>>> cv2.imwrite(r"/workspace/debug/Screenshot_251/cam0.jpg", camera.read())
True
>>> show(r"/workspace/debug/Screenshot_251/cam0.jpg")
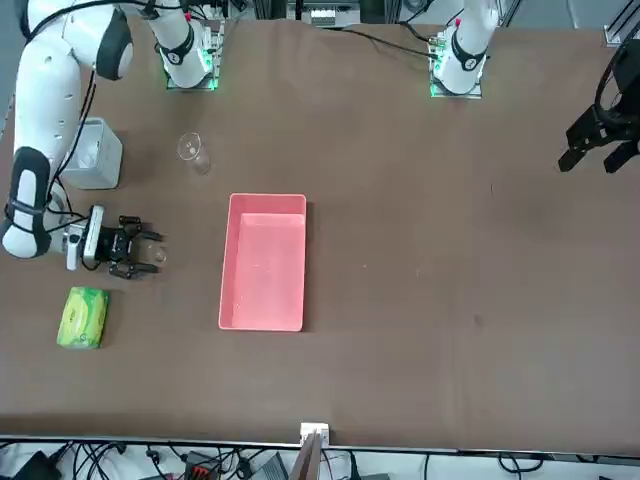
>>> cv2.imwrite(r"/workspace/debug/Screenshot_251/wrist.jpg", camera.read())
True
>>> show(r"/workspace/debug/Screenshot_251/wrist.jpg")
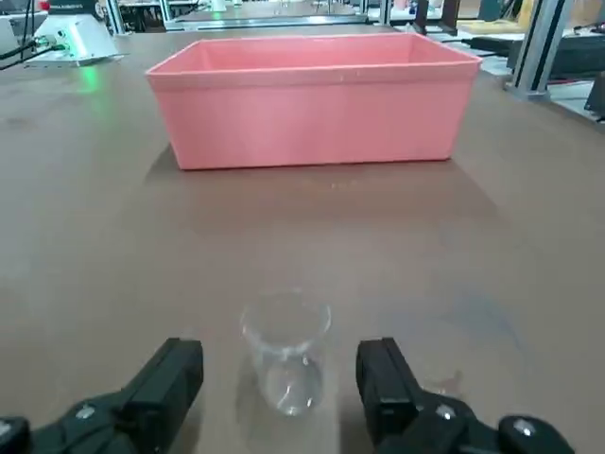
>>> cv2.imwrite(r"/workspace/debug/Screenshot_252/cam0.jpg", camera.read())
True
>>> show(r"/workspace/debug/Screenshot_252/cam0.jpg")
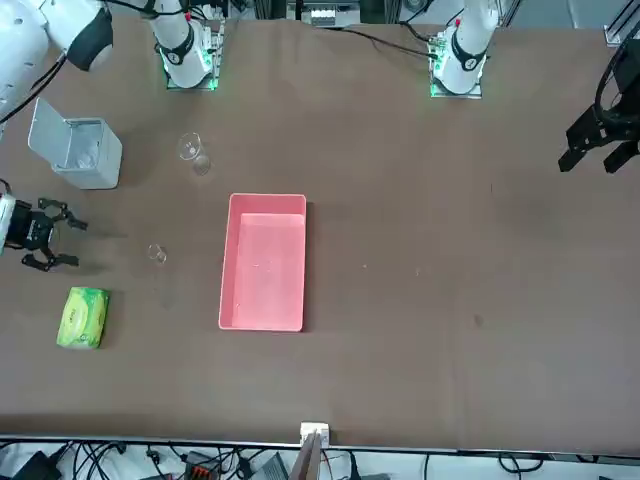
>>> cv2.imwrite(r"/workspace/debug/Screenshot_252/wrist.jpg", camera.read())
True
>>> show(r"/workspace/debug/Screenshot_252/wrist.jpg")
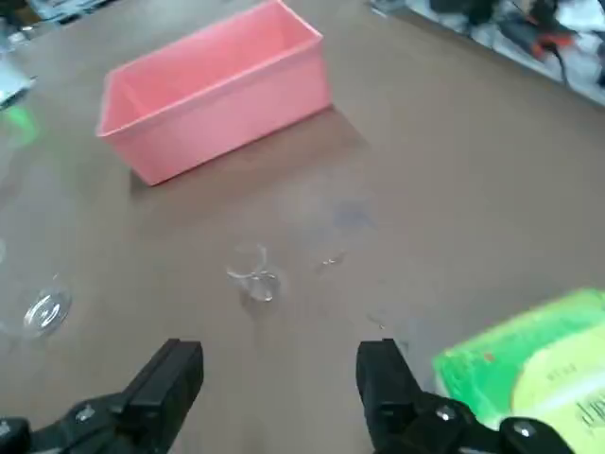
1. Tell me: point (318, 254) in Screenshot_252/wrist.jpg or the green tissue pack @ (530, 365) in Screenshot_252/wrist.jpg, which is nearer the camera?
The green tissue pack @ (530, 365) in Screenshot_252/wrist.jpg.
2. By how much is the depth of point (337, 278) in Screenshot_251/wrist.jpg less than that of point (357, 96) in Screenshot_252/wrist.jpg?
11.9in.
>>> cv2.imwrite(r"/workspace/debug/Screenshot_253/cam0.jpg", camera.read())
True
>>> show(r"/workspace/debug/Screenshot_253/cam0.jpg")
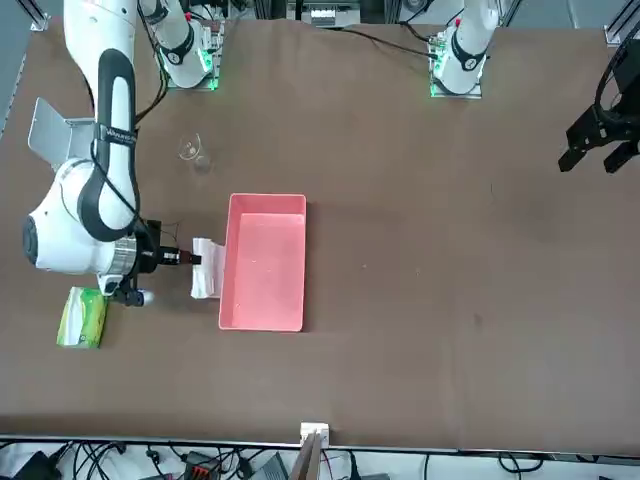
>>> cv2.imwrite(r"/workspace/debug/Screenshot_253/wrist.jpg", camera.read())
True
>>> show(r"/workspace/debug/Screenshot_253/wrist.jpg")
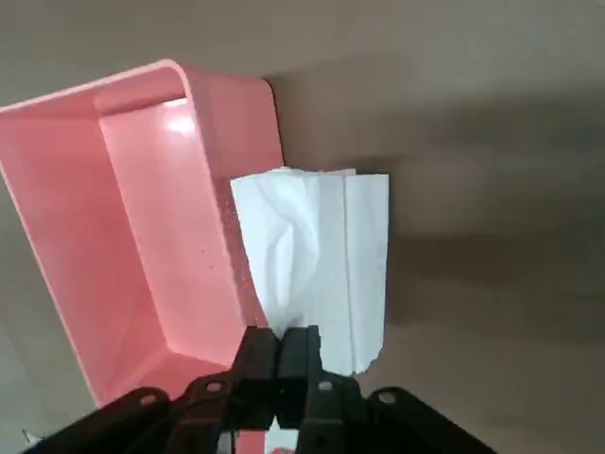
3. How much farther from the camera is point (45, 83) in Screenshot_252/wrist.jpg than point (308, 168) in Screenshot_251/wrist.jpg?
26.5in.
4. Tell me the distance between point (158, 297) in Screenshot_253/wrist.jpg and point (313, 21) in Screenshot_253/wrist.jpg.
13.9in.
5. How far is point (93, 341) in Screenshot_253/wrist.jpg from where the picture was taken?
15.5in.
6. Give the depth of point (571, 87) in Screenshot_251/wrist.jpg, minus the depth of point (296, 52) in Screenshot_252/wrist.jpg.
7.6in.
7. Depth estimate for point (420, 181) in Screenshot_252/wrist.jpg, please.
15.9in.
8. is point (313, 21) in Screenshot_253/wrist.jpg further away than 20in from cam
Nope.
